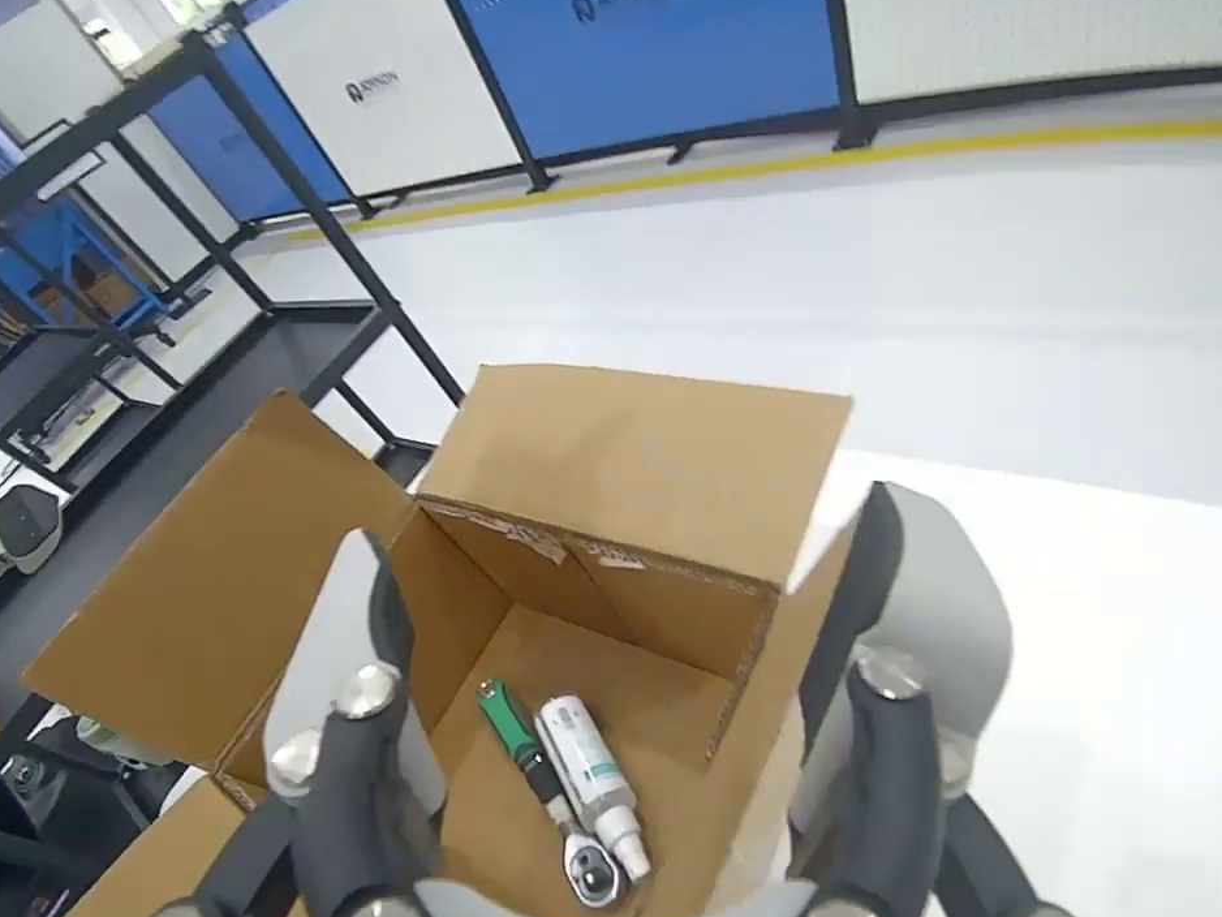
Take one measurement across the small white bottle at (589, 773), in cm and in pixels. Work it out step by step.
Actual size: about 12.7 cm
Edges: (552, 698), (642, 878)
Apparent size = sqrt((642 - 552)^2 + (878 - 698)^2) = 201 px
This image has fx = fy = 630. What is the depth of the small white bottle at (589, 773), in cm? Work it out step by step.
Distance = focal length * actual size / apparent size = 630 * 12.7 / 201 = 39.8 cm
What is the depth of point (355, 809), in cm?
7.0
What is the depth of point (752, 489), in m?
0.35
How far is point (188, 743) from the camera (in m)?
0.39
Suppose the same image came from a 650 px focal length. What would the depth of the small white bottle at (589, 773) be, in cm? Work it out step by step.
Distance = focal length * actual size / apparent size = 650 * 12.7 / 201 = 41.1 cm
